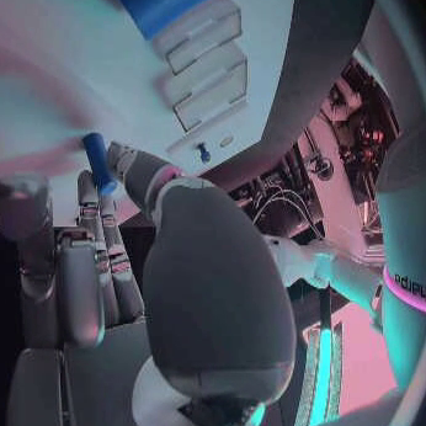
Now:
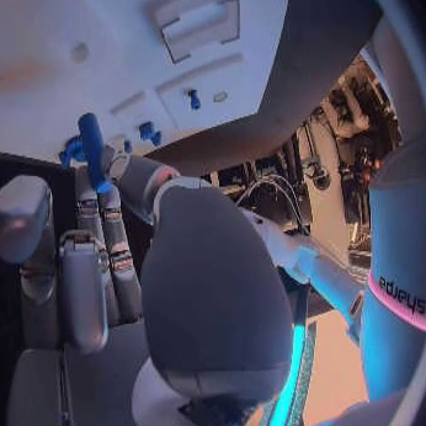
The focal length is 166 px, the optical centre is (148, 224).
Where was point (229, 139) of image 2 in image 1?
[235, 168]
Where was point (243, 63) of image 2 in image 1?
[247, 108]
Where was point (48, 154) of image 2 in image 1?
[64, 222]
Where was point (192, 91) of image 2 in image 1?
[201, 144]
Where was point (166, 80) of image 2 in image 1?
[176, 141]
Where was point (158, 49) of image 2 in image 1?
[167, 117]
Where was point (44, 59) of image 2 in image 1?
[56, 149]
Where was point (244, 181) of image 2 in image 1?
[250, 193]
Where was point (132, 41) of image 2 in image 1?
[142, 116]
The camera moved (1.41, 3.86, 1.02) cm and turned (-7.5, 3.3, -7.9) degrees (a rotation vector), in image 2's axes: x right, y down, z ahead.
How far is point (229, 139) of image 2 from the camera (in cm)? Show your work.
Match in image 1: (235, 168)
Lens distortion: too large to triangulate
Estimated depth ≈ 38.2 cm
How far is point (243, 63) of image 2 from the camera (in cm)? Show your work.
Match in image 1: (247, 108)
Lens distortion: too large to triangulate
Estimated depth ≈ 15.1 cm
